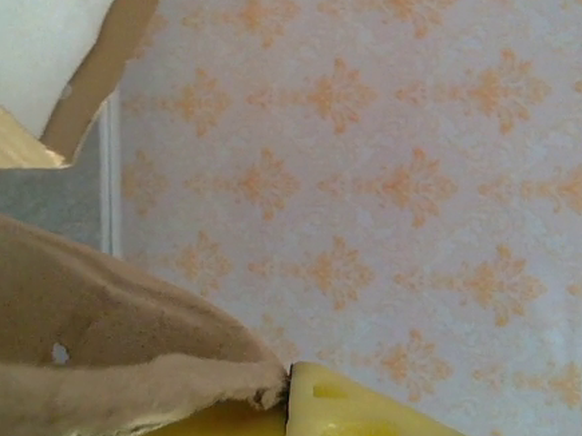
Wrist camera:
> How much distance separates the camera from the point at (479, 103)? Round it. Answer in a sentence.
It's 15 inches away.
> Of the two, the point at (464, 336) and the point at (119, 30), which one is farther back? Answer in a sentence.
That would be the point at (464, 336).
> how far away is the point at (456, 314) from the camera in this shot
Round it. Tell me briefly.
Close to 16 inches.
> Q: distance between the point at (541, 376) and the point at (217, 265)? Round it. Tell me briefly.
Straight line: 11 inches.
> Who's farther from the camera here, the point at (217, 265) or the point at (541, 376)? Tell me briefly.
Farther: the point at (217, 265)
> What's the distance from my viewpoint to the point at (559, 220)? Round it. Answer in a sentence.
That's 15 inches.
